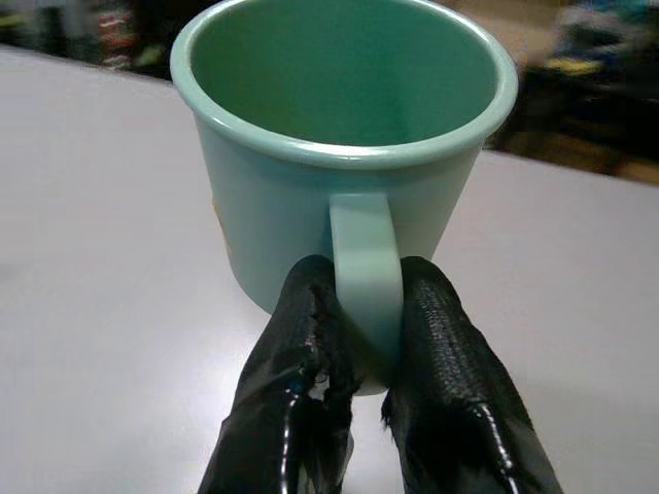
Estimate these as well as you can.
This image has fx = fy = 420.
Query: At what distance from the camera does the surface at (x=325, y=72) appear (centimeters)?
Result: 14.8
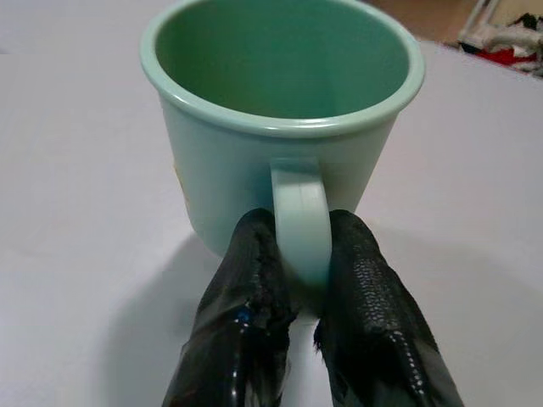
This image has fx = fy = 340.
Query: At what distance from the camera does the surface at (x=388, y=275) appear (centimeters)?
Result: 6.6
